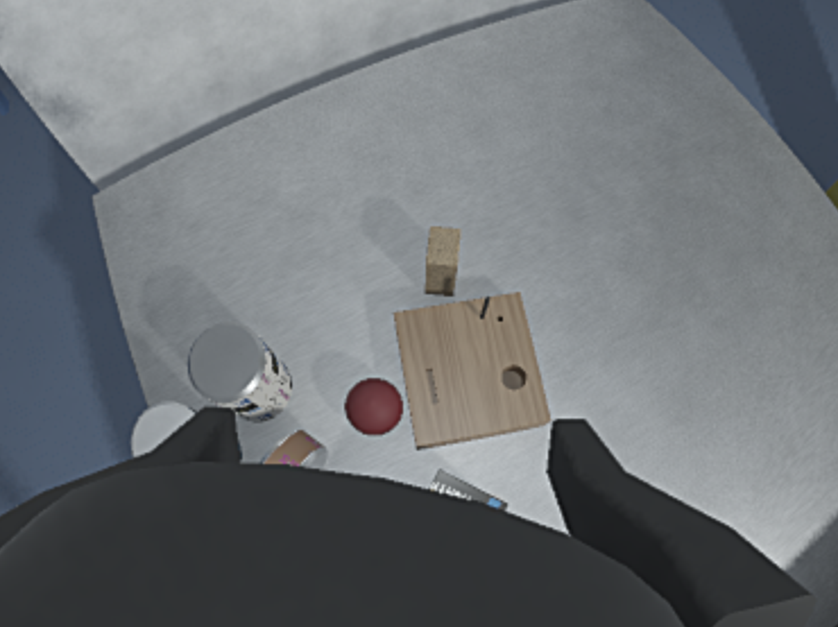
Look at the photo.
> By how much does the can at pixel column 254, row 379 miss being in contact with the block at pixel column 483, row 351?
12 cm
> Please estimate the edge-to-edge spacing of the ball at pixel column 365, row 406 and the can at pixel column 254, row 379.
6 cm
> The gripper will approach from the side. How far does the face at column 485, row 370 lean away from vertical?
90 deg
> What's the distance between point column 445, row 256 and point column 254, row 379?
21 cm
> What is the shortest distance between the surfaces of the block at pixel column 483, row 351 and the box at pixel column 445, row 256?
2 cm
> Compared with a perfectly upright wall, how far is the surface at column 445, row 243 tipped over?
90 deg
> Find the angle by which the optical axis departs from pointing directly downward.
20 deg
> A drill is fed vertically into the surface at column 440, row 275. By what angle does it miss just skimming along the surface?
1 deg
